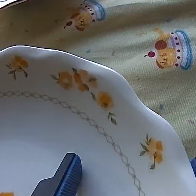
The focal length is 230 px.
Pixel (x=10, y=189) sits 117 millimeters from the camera.
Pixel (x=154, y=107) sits 155 millimeters from the camera.
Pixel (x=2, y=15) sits 215 millimeters from the camera.
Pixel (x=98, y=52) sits 178 millimeters from the camera.
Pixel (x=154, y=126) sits 88 millimeters from the camera.
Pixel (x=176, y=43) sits 166 millimeters from the camera.
